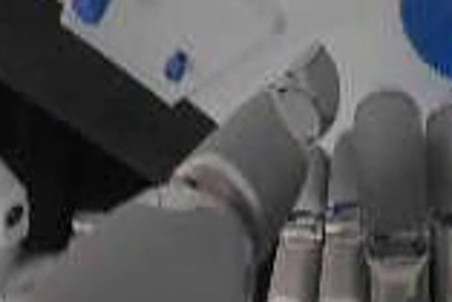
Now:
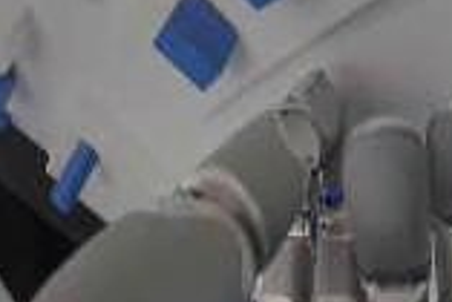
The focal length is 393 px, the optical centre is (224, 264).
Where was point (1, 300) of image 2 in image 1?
[6, 185]
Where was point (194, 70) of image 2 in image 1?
out of view
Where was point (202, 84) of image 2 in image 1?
out of view
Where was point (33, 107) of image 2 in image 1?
out of view
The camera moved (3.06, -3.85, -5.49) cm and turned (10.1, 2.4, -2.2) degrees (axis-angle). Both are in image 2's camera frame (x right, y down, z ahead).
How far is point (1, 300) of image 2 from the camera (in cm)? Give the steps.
Match in image 1: (6, 185)
Lens distortion: too large to triangulate
Depth ≈ 32.3 cm
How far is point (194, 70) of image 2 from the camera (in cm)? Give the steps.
Match in image 1: out of view, so can't triangulate
Depth ≈ 11.5 cm
